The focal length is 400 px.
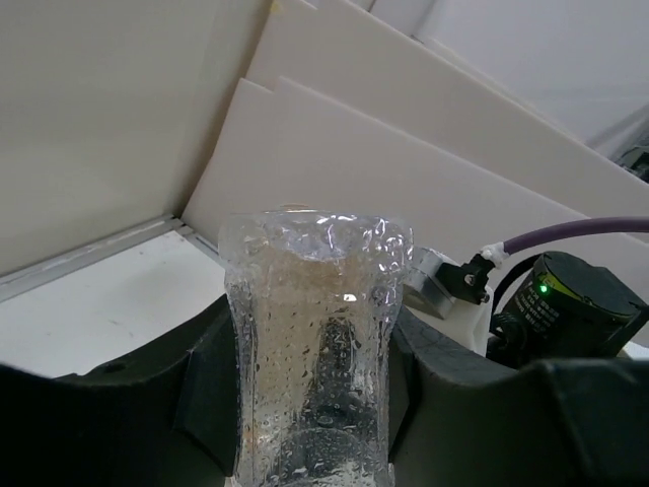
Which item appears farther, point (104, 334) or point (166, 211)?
point (166, 211)

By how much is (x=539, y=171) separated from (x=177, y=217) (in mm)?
774

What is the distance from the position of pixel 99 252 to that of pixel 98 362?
23.6cm

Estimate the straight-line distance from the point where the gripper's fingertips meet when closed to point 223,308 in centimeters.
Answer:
4.2

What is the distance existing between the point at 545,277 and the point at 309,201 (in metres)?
0.64

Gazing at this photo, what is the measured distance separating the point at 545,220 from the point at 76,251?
2.727 ft

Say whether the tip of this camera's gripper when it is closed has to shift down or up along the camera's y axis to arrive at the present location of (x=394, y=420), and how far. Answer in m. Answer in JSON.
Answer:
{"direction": "down", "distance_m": 0.024}

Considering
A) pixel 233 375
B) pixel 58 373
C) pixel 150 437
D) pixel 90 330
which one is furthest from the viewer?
pixel 90 330

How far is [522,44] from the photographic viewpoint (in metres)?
1.25

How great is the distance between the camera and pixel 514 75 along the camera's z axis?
1285 mm

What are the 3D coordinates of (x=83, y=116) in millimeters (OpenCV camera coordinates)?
(-343, -187, 552)

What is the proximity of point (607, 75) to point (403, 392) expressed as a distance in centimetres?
151.0

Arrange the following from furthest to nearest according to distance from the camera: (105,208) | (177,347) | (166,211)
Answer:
1. (166,211)
2. (105,208)
3. (177,347)

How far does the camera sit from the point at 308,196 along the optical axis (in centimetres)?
83.1

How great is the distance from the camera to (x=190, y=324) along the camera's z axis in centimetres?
10.4

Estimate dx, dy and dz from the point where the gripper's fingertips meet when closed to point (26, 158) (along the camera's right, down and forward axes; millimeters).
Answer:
(-388, -135, 365)

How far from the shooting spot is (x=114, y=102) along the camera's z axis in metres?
0.58

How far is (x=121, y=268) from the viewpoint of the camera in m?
0.69

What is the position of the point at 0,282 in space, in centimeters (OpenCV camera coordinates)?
(-47.5, 4.8, 57.1)

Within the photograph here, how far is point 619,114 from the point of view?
1.22 metres

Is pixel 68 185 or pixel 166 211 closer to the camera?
pixel 68 185

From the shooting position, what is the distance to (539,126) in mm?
680

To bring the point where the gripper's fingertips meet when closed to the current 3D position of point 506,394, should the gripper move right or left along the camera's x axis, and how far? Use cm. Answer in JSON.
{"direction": "right", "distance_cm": 2.4}

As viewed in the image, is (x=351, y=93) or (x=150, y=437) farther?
(x=351, y=93)

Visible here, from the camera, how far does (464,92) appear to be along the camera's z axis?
700 millimetres

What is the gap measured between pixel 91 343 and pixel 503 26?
1419 mm

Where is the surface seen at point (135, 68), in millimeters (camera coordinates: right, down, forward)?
(-284, -267, 581)
